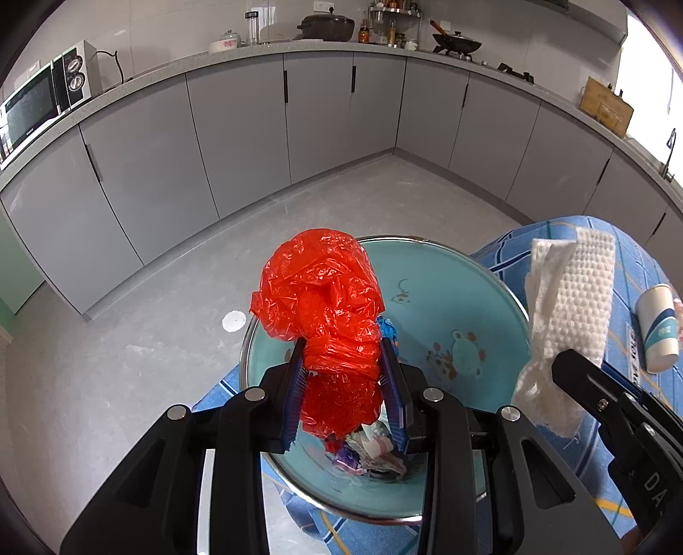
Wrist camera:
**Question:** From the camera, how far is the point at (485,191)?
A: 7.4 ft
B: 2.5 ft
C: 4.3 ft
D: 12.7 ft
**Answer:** C

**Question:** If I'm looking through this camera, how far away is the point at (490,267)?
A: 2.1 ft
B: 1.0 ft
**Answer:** B

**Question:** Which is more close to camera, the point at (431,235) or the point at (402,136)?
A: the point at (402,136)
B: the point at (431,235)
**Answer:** B

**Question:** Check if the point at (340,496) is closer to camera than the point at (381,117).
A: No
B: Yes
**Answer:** B

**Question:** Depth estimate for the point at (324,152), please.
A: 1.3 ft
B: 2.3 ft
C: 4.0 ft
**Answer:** C

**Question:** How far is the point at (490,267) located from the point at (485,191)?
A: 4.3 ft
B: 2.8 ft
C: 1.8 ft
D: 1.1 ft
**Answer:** A

